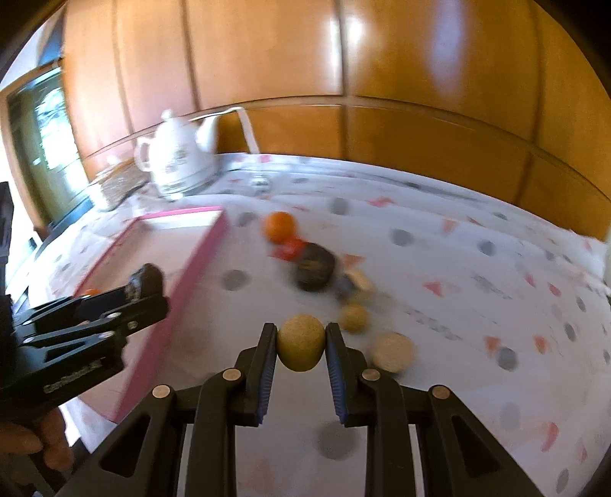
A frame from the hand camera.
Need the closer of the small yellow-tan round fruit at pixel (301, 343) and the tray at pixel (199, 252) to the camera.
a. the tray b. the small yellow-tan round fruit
b
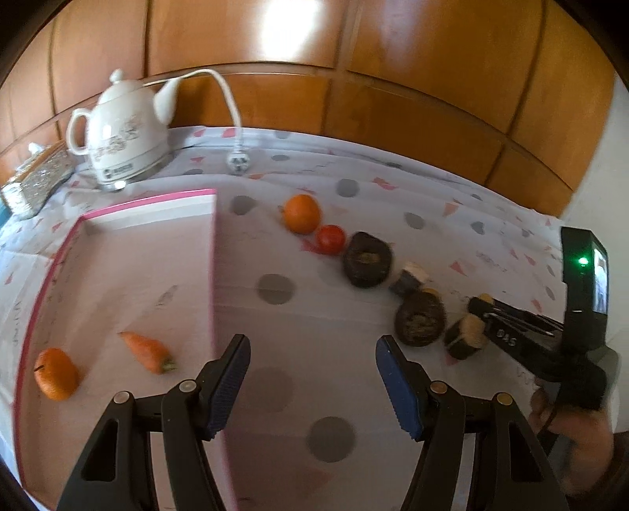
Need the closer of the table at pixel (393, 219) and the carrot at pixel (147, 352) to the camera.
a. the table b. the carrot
b
